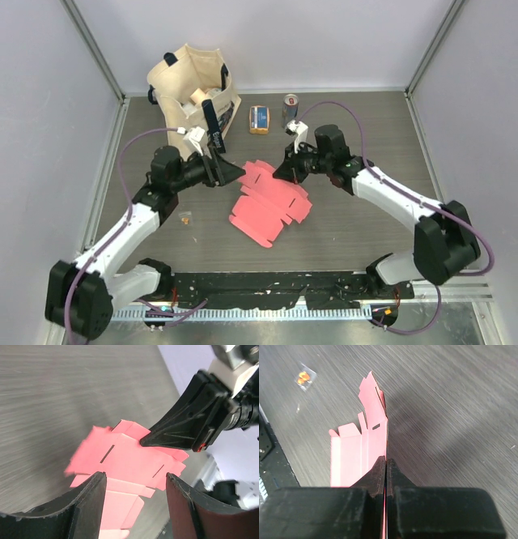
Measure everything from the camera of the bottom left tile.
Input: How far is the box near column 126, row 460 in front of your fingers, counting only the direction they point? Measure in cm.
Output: 8.2 cm or so.
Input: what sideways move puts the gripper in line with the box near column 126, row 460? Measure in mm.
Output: Roughly 16 mm to the left.
